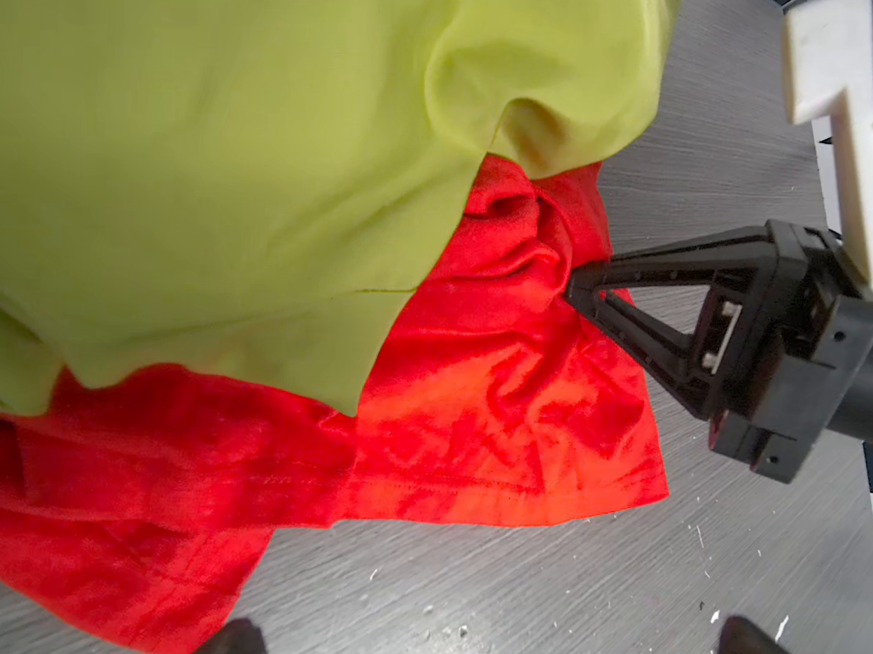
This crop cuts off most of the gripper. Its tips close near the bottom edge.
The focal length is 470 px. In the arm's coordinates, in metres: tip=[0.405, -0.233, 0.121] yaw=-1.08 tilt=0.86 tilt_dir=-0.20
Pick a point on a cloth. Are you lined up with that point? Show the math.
Cloth: pixel (113, 175)
Spot straight below the gripper: (310, 563)
Error right in the picture ≈ -0.066 m
Error up in the picture ≈ 0.081 m
Picture right, in the arm's axes = (cos(yaw), sin(yaw)) = (cos(-1.08), sin(-1.08)) = (0.471, -0.882)
Picture up, in the arm's axes = (-sin(yaw), cos(yaw)) = (0.882, 0.471)
Move = error right · picture right + error up · picture up = -0.066 · (0.471, -0.882) + 0.081 · (0.882, 0.471) = (0.040, 0.096) m
Goal = tip + move = (0.405, -0.233) + (0.040, 0.096) = (0.445, -0.137) m
Distance to move = √(0.040² + 0.096²) = 0.104 m
Lined up (within 0.02 m)? 0.104 ≥ 0.02, so no
